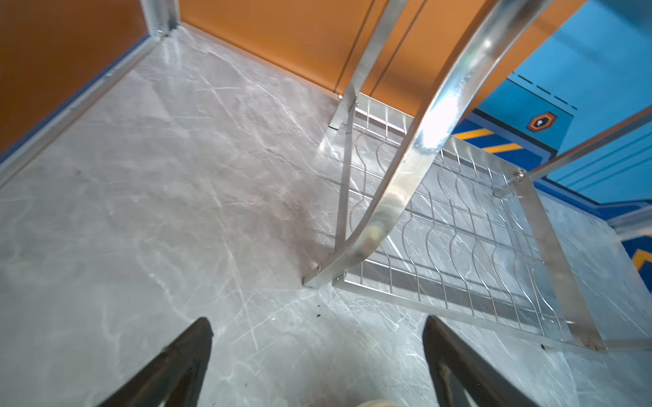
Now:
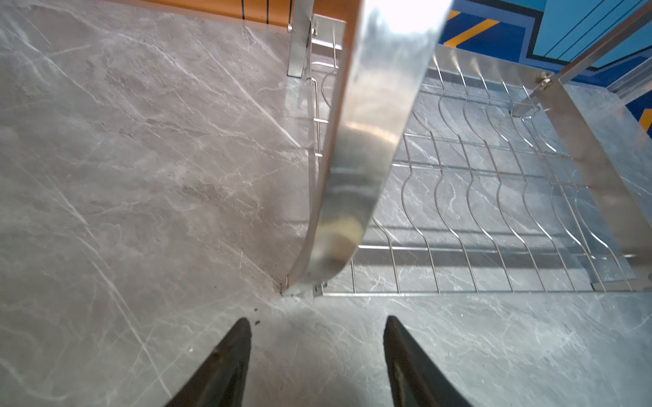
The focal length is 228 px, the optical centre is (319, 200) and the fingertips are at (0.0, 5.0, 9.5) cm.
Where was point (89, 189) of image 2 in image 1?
[226, 185]
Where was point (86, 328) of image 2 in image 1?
[212, 279]
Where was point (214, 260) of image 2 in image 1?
[296, 261]
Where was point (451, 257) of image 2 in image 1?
[433, 288]
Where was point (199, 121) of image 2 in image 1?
[299, 159]
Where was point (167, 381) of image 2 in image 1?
[256, 335]
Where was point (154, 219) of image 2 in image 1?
[262, 219]
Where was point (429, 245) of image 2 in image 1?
[418, 274]
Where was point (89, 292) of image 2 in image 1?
[217, 255]
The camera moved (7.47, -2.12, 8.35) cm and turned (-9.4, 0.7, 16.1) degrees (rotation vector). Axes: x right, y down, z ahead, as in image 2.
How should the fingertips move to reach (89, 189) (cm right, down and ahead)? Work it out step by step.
Match in image 1: (226, 185)
Lens distortion: small
With the camera's turn undone = (226, 185) rotated by (9.4, -0.7, -16.1) degrees = (216, 175)
Shift in x = 216 - 89 = 127 px
Pixels from centre = 216 - 319 = -103 px
Depth = (focal length · move right - pixels from centre · move ahead) / shift = (228 · 7.47 - (-103) · 8.35) / 127 = (1703.16 - (-860.05)) / 127 = 2563.21 / 127 = 20.2 cm
Right of the camera = (x - centre x) · depth / focal length = (89 - 319) · 20.2 / 228 = -20.4 cm
Down from the camera = (y - centre y) · depth / focal length = (189 - 200) · 20.2 / 228 = -1.0 cm
From the fingertips = (right, down, depth) - fingertips = (-20.4, -1.0, 20.2) - (0.0, 5.0, 9.5) = (-20.4, -6.0, 10.7) cm
If I closed now, would that point be between the fingertips? no
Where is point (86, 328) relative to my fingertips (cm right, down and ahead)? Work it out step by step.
Match in image 1: (212, 279)
Lens distortion: small
With the camera's turn undone = (212, 279) rotated by (9.4, -0.7, -16.1) degrees = (234, 265)
Shift in x = 234 - 86 = 148 px
Pixels from centre = 234 - 319 = -85 px
Depth = (focal length · move right - pixels from centre · move ahead) / shift = (228 · 7.47 - (-85) · 8.35) / 148 = (1703.16 - (-709.75)) / 148 = 2412.91 / 148 = 16.3 cm
Right of the camera ≈ -16.7 cm
Down from the camera ≈ 8.7 cm
From the fingertips = (right, down, depth) - fingertips = (-16.7, 8.7, 16.3) - (0.0, 5.0, 9.5) = (-16.7, 3.7, 6.8) cm
If I closed now, would that point be between the fingertips? no
